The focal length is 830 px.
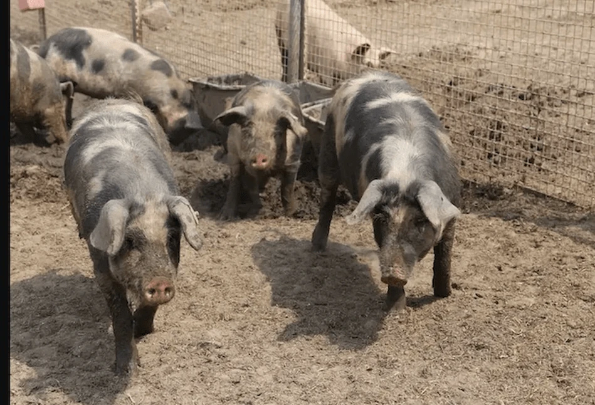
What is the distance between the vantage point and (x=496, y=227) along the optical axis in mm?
6809

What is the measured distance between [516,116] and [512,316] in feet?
11.1

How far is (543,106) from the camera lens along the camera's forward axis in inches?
314

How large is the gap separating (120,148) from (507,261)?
300 cm

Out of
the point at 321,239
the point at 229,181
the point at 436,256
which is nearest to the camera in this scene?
the point at 436,256

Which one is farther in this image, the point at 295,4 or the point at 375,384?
the point at 295,4

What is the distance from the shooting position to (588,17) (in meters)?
8.39

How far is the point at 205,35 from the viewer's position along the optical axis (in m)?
10.7

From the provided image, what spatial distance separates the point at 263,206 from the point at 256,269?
140 cm

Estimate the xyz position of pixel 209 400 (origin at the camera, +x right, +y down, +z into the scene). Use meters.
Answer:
(-0.48, 1.09, 4.54)

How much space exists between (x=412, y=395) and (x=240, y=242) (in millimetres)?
2559

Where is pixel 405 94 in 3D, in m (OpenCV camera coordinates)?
(0.77, -0.77, 5.88)

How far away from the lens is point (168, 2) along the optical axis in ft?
44.3

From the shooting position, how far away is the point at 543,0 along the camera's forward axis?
30.3 feet

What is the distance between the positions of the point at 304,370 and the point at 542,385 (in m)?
1.34

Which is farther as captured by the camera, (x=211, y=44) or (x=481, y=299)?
(x=211, y=44)

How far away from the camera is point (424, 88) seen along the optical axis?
8688 millimetres

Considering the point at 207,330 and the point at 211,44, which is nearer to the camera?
the point at 207,330

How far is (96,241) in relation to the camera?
13.8 ft

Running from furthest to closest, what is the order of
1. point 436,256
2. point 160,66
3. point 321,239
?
point 160,66 → point 321,239 → point 436,256

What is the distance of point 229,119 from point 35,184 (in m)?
2.10

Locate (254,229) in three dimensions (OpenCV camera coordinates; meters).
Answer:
(-0.37, 0.23, 7.04)

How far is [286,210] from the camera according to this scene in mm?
7367
